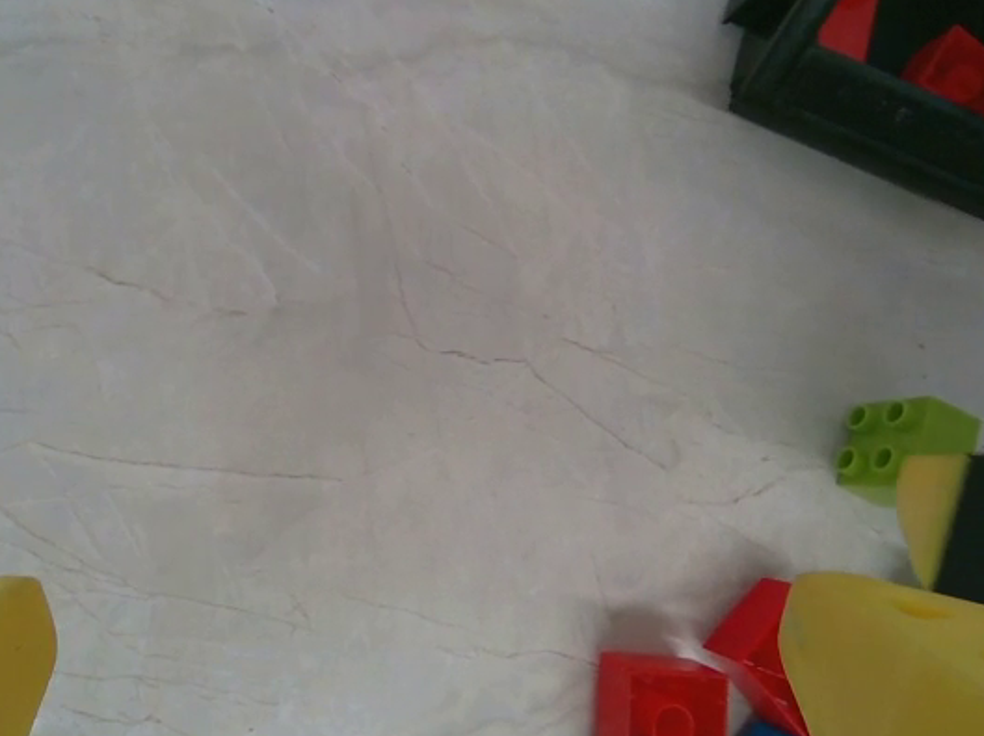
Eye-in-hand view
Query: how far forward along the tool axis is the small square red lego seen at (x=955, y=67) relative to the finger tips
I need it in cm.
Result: 21.4 centimeters.
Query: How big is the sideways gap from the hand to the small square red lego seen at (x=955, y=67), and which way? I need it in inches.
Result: 7.9 inches to the right.
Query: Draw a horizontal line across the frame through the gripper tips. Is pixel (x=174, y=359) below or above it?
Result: Above.
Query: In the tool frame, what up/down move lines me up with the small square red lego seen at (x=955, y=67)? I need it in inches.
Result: 1.8 inches up.
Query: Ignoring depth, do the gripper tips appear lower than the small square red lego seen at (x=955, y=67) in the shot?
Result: Yes.
